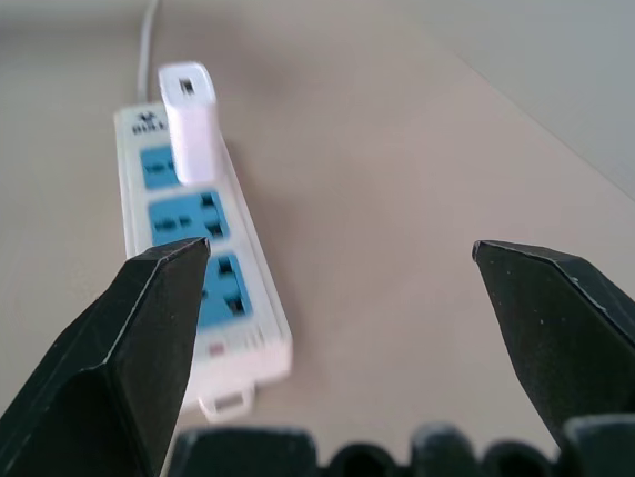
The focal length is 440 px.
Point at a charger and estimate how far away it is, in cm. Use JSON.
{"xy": [191, 120], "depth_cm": 19.5}
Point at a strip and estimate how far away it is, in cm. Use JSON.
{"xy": [243, 346], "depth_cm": 16.7}
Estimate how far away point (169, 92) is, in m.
0.196
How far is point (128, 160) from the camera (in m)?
0.231
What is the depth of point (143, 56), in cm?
37.4
